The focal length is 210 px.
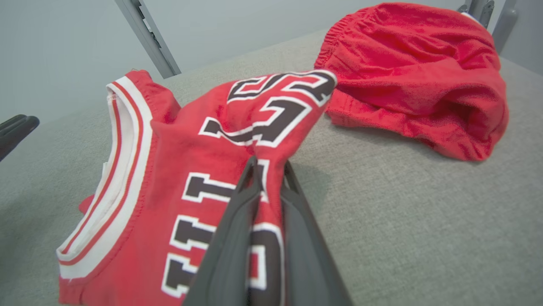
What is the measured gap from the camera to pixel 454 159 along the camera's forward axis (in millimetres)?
151

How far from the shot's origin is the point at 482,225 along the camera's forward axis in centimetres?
12.1

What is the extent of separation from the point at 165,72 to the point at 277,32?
1.245 feet

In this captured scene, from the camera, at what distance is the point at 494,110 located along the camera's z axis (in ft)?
0.421

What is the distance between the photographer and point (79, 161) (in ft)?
0.793

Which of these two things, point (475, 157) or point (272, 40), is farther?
point (272, 40)

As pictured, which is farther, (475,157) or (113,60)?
(113,60)

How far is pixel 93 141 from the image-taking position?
0.267 m

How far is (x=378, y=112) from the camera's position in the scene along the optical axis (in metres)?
0.171

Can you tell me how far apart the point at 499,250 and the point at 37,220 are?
365 mm

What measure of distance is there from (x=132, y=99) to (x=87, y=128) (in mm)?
210

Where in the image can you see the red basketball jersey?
(169,169)

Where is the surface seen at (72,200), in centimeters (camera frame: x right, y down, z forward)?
(-19.3, 4.9, 19.8)

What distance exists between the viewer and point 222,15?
0.591 m

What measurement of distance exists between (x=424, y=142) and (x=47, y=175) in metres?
0.398

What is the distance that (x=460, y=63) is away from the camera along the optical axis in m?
0.184

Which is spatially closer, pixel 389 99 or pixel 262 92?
pixel 262 92

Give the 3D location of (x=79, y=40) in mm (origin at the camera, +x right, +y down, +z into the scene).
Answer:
(-536, -312, 564)
